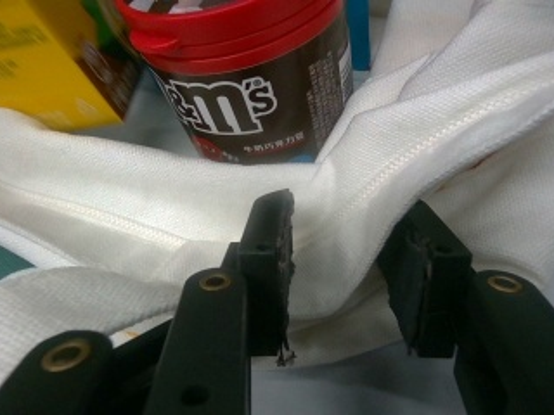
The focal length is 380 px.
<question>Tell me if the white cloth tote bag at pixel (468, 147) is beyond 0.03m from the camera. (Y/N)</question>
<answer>Y</answer>
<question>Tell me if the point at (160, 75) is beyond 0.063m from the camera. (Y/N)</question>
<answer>Y</answer>
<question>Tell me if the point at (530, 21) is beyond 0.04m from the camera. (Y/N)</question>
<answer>Y</answer>
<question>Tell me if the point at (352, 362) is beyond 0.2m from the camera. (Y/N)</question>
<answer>N</answer>
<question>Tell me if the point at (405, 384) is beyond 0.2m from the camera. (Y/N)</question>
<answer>N</answer>
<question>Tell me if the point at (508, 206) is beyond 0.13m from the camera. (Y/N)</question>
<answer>N</answer>
